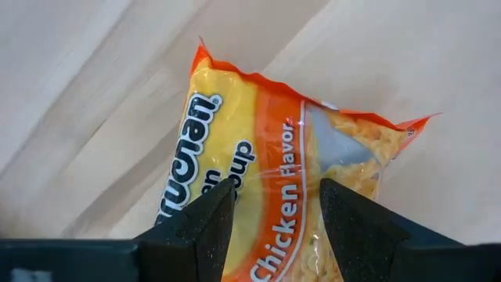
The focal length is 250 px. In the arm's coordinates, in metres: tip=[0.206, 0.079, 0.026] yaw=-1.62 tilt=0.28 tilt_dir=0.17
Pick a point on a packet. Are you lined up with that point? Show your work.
Packet: at (264, 137)
Where the gripper would land: (276, 187)
Gap right in the image: about -0.005 m
Gap up in the image: about 0.022 m
Image right, in the arm's axes = (cos(yaw), sin(yaw)) = (cos(-1.62), sin(-1.62)) = (-0.049, -0.999)
Image up, in the arm's axes = (-sin(yaw), cos(yaw)) = (0.999, -0.049)
Move = gap right * image right + gap up * image up = -0.005 * (-0.049, -0.999) + 0.022 * (0.999, -0.049) = (0.022, 0.004) m
Goal = tip + move = (0.206, 0.079) + (0.022, 0.004) = (0.228, 0.083) m
Distance to move = sqrt(0.022^2 + 0.004^2) = 0.022 m
Lined up (within 0.02 m)? 0.022 >= 0.02, so no
